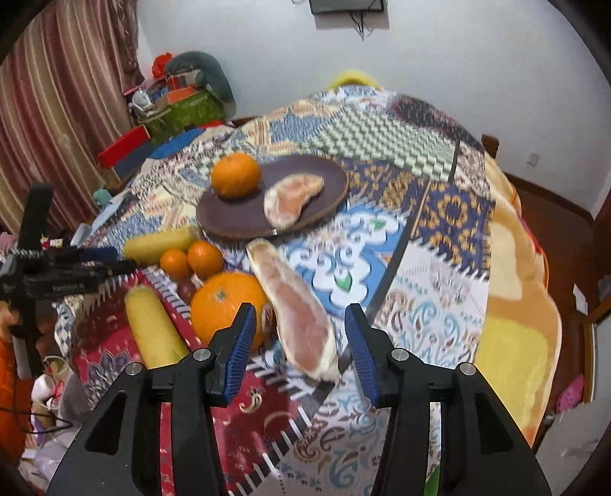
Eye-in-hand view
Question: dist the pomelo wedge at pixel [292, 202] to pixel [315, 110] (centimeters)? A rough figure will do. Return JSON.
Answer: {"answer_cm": 36}

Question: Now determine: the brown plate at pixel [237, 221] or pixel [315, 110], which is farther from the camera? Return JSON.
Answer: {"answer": "pixel [315, 110]"}

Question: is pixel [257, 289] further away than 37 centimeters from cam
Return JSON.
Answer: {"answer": false}

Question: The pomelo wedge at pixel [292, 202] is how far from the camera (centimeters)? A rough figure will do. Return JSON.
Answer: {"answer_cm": 24}

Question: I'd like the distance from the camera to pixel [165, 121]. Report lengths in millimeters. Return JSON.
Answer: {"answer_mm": 1233}

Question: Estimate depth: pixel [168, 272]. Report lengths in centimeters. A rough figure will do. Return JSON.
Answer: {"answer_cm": 21}

